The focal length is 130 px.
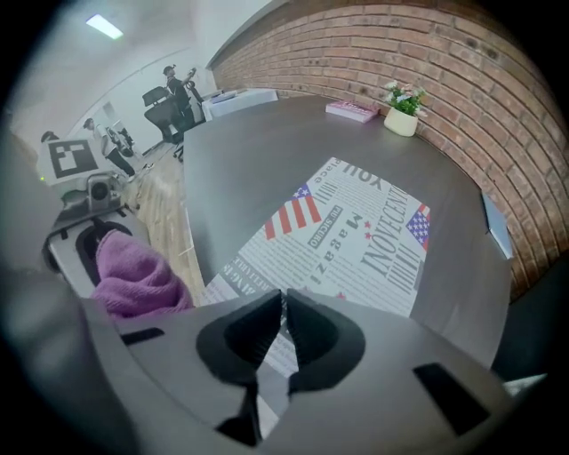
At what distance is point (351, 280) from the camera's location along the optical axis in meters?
0.107

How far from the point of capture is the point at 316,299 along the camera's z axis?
0.269 feet

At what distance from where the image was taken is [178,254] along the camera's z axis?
3.273ft

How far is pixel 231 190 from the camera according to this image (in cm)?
22.6

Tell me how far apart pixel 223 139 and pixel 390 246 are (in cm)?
47.2

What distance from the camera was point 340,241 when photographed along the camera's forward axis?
0.416ft

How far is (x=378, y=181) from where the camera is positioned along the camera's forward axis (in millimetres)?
164

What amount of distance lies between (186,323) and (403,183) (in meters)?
0.352

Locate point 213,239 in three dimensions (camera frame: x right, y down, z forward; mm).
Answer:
(-100, 21, 180)

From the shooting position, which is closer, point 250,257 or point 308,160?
point 250,257

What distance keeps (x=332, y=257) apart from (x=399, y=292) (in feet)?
0.245

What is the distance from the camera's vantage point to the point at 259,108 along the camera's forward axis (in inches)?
20.04

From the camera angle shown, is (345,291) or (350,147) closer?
(345,291)

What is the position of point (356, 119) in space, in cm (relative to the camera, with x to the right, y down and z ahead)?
(26.4, -37.6, 37.1)

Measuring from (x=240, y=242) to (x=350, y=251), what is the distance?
0.439 ft

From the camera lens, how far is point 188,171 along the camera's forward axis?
0.280 metres

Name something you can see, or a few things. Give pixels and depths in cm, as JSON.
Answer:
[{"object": "book", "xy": [356, 232], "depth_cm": 13.0}]

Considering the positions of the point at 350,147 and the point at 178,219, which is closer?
the point at 350,147
